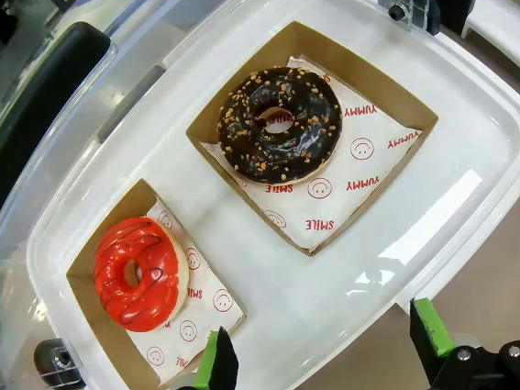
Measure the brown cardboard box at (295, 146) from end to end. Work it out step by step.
Actual span ~ 14.3 cm
Edge pixels: (245, 201), (371, 65)
Span in pixels = sqrt((371 - 245)**2 + (201 - 65)**2) = 185 px
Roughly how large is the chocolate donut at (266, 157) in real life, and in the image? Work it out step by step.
Actual span ~ 9.2 cm
Edge pixels: (217, 125), (341, 125)
Span in pixels = 341 - 217 = 124 px
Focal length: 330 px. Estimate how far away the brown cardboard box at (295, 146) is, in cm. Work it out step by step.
Distance from the camera = focal length * actual span / span in pixels = 330 * 14.3 / 185 = 25.5 cm
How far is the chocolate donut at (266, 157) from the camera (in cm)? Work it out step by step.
Distance from the camera = focal length * actual span / span in pixels = 330 * 9.2 / 124 = 24.5 cm
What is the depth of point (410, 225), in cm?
22.9
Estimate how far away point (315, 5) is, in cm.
27.0
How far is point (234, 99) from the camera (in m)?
0.240
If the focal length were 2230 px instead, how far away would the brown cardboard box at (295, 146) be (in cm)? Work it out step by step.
Distance from the camera = focal length * actual span / span in pixels = 2230 * 14.3 / 185 = 172.4 cm
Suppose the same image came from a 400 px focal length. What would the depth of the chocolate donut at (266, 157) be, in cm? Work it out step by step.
Distance from the camera = focal length * actual span / span in pixels = 400 * 9.2 / 124 = 29.7 cm
